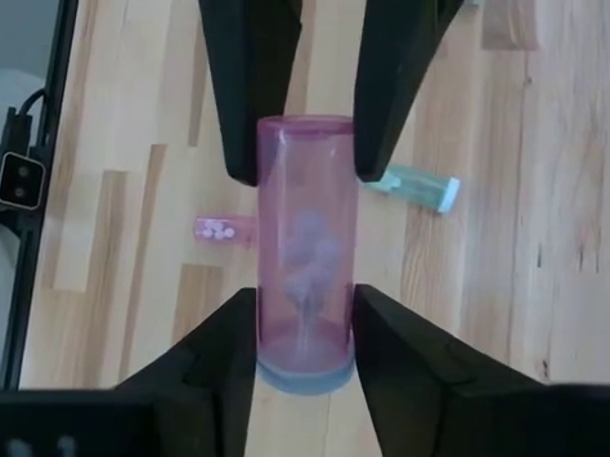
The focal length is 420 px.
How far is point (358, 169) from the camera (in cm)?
8.4
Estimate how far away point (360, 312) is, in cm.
9.4
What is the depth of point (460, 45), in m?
0.32
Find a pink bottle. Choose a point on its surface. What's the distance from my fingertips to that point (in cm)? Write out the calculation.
Where the fingertips would meet: at (304, 305), depth ≈ 10.9 cm
Pink bottle: at (308, 186), depth ≈ 8.7 cm
Forward = object depth - fingertip depth = 8.7 - 10.9 = -2.2 cm
Right of the fingertips ≈ -0.1 cm
Down from the fingertips ≈ -2.9 cm
Distance = √(forward² + right² + down²) = √((-2.2)² + (-0.1)² + (-2.9)²) = 3.6 cm
